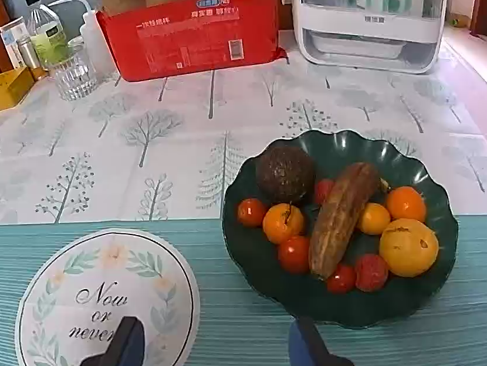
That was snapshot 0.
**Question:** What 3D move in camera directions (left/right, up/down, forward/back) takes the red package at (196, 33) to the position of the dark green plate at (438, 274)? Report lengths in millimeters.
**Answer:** 231 millimetres to the right, then 357 millimetres down, then 236 millimetres back.

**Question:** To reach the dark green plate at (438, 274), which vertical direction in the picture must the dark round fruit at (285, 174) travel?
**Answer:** Down.

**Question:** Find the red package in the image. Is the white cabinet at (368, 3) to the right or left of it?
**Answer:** Right.

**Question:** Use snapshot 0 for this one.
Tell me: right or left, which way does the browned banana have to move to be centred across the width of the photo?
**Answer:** Left.

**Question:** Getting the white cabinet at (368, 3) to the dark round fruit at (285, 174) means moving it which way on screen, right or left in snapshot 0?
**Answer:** Left.

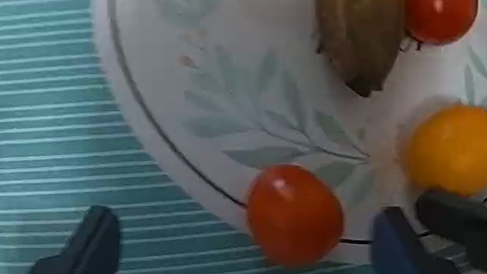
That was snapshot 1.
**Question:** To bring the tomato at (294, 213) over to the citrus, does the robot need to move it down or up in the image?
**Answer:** Up.

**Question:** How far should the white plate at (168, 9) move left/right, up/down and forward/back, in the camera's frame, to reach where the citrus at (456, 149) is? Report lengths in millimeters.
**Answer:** 92 millimetres to the right, then 47 millimetres down, then 26 millimetres back.

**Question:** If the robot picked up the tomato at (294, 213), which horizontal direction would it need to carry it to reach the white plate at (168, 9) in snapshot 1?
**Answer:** Left.

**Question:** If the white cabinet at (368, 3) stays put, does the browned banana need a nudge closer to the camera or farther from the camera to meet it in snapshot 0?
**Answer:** Farther.

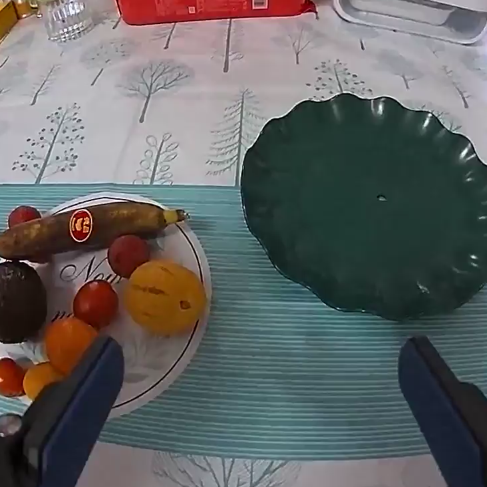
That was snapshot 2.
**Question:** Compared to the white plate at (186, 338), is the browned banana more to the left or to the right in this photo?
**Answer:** Left.

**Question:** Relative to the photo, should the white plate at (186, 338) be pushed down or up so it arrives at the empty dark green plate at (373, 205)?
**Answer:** Up.

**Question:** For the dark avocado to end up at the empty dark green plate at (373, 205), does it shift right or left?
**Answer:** Right.

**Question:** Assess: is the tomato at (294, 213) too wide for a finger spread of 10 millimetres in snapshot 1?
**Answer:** Yes.

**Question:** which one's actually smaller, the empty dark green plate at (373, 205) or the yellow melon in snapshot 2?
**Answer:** The yellow melon.

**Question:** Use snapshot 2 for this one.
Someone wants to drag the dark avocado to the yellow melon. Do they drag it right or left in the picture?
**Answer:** Right.

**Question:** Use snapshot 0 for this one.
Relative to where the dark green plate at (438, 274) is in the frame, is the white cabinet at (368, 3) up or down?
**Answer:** Up.

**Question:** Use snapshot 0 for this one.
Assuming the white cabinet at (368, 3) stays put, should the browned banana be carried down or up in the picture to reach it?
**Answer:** Up.

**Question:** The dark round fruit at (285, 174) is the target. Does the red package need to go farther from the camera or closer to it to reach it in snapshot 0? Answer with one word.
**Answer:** Closer.

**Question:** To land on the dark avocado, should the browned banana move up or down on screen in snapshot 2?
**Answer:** Down.

